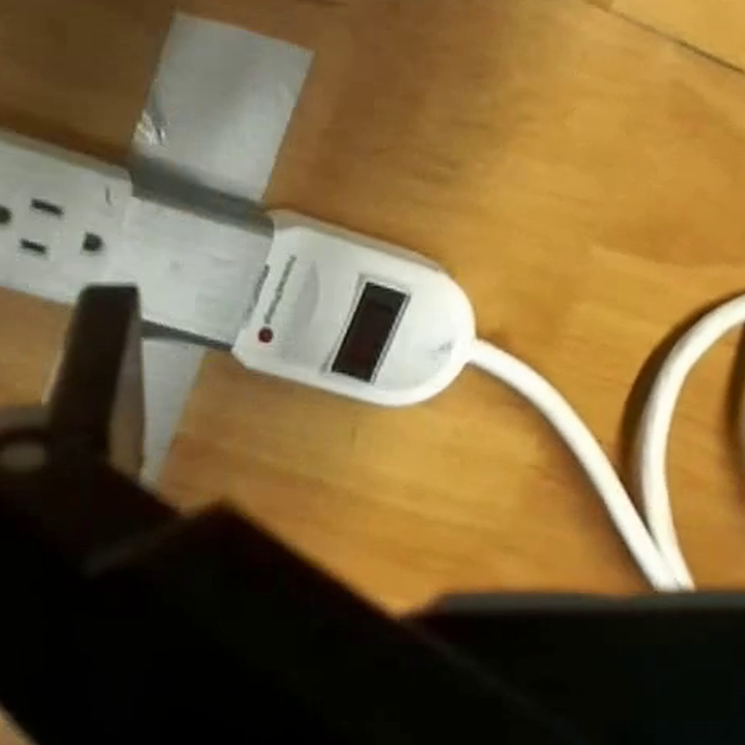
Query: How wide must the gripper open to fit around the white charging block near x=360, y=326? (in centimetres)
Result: 5.3 centimetres
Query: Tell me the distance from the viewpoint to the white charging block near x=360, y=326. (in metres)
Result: 0.382 metres
